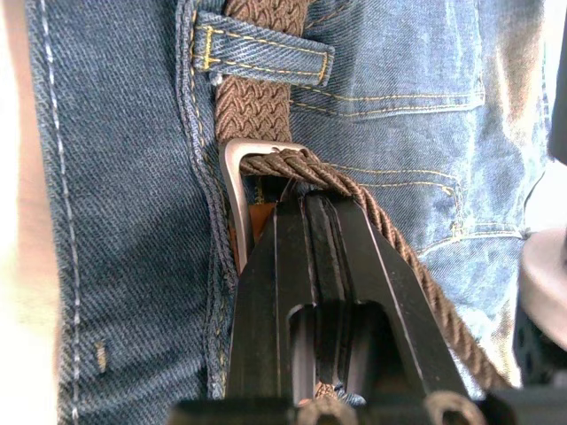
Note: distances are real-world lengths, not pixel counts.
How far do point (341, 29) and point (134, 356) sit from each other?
0.12m

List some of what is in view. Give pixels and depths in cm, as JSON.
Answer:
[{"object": "braided belt", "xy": [258, 98], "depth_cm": 10.3}, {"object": "buckle", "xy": [235, 189], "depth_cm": 8.9}]

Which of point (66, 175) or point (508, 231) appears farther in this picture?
point (508, 231)

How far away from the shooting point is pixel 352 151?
0.14m

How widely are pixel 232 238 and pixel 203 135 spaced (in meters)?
0.03

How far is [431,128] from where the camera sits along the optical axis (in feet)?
0.57

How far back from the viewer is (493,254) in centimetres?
23.7

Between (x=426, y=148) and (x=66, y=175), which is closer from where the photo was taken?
(x=66, y=175)

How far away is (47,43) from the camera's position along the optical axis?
7.3 cm

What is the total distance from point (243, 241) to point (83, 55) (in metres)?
0.06

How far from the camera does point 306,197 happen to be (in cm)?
8.5

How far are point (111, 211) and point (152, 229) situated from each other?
0.01 metres

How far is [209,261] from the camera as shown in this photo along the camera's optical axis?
0.10m

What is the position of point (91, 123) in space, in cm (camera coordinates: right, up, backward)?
(-4.4, 1.9, -8.0)

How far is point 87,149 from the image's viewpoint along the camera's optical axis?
0.08m

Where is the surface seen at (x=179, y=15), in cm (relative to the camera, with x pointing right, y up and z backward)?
(-2.6, 4.8, -8.8)

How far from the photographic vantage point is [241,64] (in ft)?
0.33

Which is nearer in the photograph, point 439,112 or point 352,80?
point 352,80
